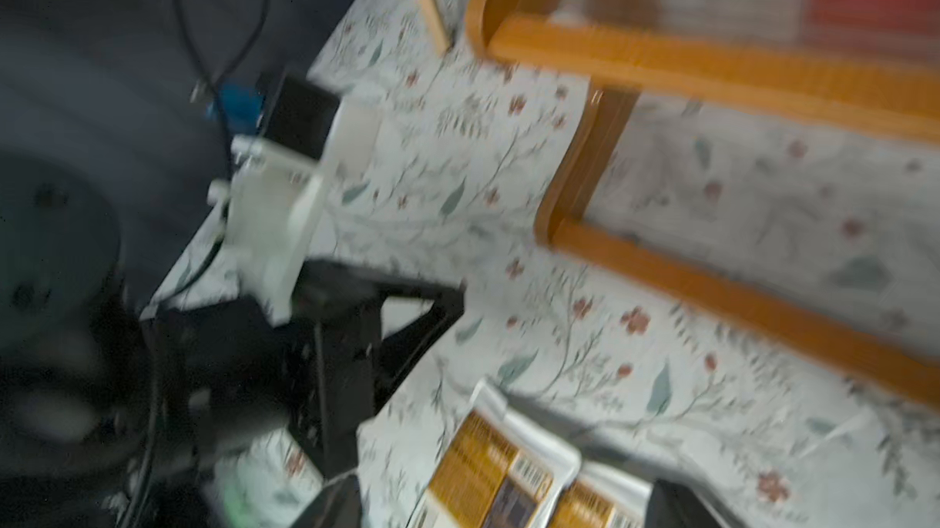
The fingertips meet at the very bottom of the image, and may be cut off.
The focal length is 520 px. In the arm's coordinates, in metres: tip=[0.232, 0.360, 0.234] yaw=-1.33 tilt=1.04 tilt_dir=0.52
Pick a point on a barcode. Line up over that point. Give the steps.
Barcode: pixel (529, 473)
Going straight down, the gripper lands at: (688, 524)
Error right in the picture ~ -0.089 m
Error up in the picture ~ 0.025 m
Picture right, in the arm's axes = (cos(yaw), sin(yaw)) = (cos(-1.33), sin(-1.33)) = (0.238, -0.971)
Picture up, in the arm's axes = (-sin(yaw), cos(yaw)) = (0.971, 0.238)
Move = error right * picture right + error up * picture up = -0.089 * (0.238, -0.971) + 0.025 * (0.971, 0.238) = (0.003, 0.092) m
Target = tip + move = (0.232, 0.360) + (0.003, 0.092) = (0.235, 0.452) m
Distance to move = sqrt(0.003**2 + 0.092**2) = 0.092 m
Already lined up (within 0.02 m)? 0.092 >= 0.02, so no
